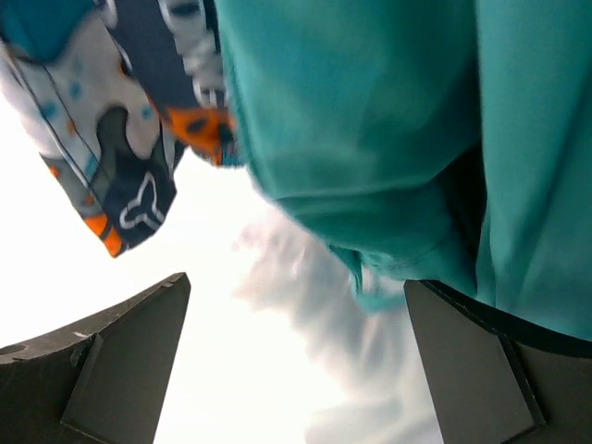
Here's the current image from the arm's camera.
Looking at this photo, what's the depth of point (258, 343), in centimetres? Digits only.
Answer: 24.1
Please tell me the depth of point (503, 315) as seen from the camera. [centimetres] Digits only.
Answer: 9.4
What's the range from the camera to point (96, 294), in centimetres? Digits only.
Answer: 28.6
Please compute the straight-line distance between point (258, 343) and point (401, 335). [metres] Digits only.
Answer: 0.093
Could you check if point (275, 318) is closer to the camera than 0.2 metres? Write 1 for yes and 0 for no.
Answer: 0
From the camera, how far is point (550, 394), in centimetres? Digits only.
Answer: 6.4
